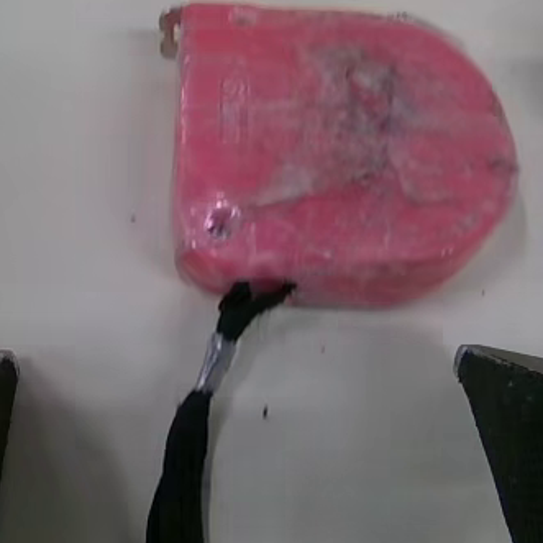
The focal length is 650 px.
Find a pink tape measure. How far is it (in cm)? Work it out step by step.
Position in the image: (338, 153)
Edges: (174, 155), (515, 155)
Size in pixels = 515 − 174 = 341 px
Real size ≈ 5.7 cm
Distance from the camera = focal length × real size ÷ size in pixels = 650 × 5.7 ÷ 341 = 10.9 cm
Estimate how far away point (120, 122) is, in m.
0.120
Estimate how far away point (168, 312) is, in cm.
10.7
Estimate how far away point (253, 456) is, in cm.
9.9
